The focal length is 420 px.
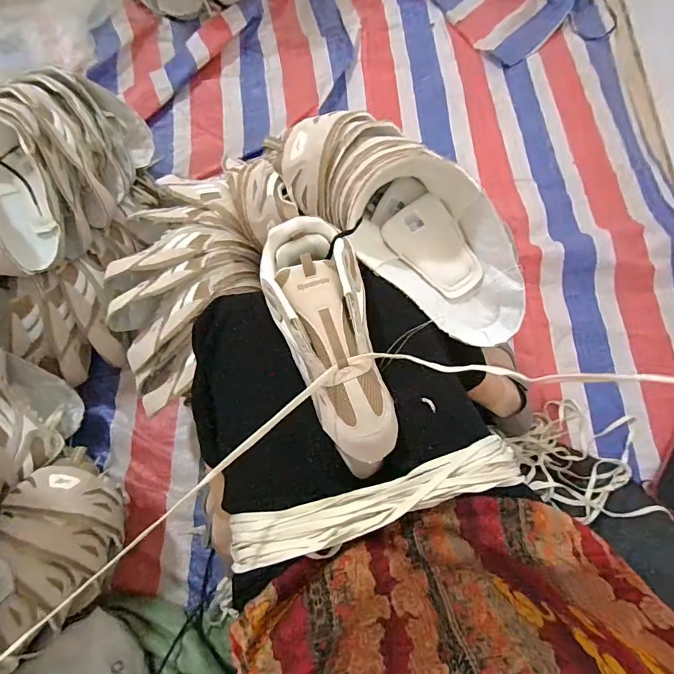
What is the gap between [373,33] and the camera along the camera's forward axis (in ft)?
3.482

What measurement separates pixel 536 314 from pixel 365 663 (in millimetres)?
735

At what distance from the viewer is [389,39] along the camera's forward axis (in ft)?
3.484

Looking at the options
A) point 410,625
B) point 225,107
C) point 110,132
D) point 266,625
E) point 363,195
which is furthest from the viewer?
point 225,107

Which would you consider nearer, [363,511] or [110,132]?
[363,511]

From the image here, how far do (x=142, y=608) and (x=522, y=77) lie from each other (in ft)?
4.380

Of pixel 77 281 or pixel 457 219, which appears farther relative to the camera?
pixel 77 281

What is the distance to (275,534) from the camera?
38.6 cm

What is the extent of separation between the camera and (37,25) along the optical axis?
1.059 metres

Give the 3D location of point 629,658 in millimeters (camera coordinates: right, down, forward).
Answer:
(144, 159, 202)

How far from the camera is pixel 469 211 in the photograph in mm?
499

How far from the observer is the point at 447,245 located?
0.540 meters

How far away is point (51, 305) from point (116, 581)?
1.473 feet

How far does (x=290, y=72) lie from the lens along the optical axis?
3.374ft

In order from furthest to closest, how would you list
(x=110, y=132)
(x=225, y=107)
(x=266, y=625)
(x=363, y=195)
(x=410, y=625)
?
(x=225, y=107) → (x=110, y=132) → (x=363, y=195) → (x=266, y=625) → (x=410, y=625)

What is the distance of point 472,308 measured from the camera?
537 mm

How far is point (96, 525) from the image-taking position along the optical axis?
1.839 ft

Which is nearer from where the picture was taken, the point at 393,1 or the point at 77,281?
the point at 77,281

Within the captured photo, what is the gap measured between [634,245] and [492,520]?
0.734m

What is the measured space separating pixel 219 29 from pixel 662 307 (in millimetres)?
1174

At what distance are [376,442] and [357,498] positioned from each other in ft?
0.195

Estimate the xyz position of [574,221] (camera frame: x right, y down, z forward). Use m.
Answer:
(0.495, -0.241, 0.877)

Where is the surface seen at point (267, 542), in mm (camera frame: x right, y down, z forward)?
(-65, 193, 387)
